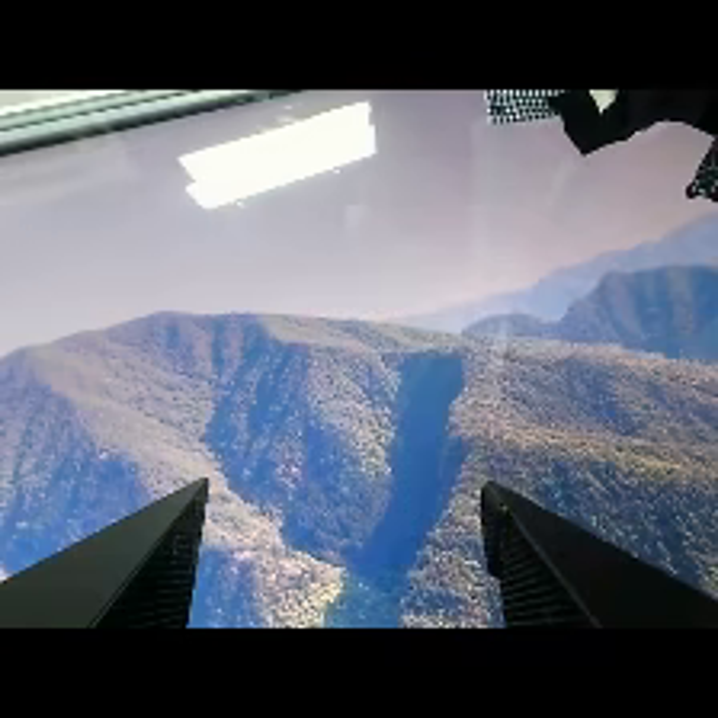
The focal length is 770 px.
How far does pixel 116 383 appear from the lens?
1.691 ft

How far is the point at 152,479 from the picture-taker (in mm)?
479

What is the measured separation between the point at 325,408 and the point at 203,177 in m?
0.25

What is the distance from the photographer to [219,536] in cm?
46.3

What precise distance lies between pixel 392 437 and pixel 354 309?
0.379ft

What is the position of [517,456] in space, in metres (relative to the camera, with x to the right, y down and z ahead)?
(0.125, 0.058, 0.527)

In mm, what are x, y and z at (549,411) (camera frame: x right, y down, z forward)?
(155, 29, 555)

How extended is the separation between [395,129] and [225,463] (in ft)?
1.31

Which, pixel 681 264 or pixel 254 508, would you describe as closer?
pixel 254 508

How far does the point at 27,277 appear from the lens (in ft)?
1.84

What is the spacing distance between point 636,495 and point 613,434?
50 mm

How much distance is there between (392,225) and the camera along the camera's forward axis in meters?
0.66

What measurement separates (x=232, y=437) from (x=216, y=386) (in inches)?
1.67

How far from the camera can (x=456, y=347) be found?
1.913ft

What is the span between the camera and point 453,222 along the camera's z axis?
67.1 centimetres

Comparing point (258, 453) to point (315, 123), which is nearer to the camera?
point (258, 453)

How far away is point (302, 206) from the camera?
2.137 ft

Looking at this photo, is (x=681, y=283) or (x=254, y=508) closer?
(x=254, y=508)

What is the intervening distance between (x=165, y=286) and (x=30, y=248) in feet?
0.35

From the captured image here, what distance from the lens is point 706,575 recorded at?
0.48 meters

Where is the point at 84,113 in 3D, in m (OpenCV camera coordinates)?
(-0.220, -0.228, 0.679)
